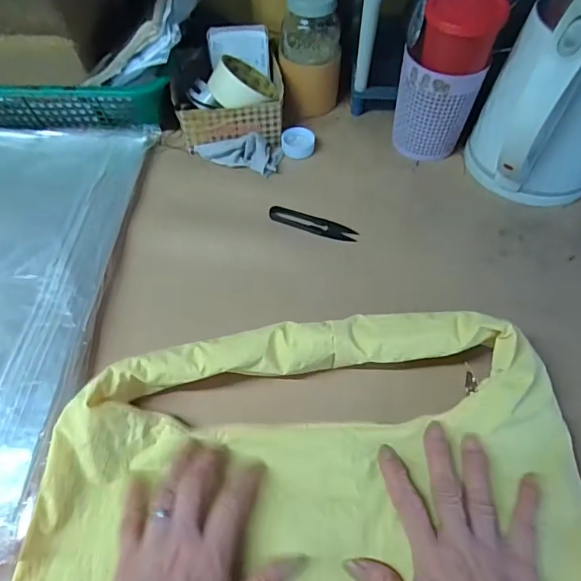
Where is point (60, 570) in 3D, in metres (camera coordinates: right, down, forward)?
(-0.161, 0.196, 0.323)

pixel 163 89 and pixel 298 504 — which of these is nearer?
pixel 298 504

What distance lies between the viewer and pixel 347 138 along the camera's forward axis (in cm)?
60.4

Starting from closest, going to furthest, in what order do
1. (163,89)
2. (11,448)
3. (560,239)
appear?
1. (11,448)
2. (560,239)
3. (163,89)

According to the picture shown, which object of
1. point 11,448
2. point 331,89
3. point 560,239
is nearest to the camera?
point 11,448

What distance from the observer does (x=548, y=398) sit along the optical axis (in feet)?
1.200

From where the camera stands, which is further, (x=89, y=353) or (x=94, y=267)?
(x=94, y=267)

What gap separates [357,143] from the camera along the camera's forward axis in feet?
1.952

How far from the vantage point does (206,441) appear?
1.190 ft

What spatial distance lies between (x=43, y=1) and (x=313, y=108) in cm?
33.6

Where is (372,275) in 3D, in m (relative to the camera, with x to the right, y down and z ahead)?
(0.083, -0.015, 0.472)

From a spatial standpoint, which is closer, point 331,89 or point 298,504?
point 298,504

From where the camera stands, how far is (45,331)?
1.358 feet

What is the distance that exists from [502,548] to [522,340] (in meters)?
0.155

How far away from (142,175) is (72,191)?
84 mm

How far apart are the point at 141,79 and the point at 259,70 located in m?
0.150

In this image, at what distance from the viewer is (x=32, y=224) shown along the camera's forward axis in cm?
48.3

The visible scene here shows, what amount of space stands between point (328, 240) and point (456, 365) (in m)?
0.186

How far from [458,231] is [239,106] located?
29.5 centimetres

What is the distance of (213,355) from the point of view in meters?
0.367

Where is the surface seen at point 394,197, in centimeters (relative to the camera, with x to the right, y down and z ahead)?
(12.2, -10.9, 53.9)

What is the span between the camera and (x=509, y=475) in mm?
348

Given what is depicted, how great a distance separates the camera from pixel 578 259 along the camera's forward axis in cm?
48.5
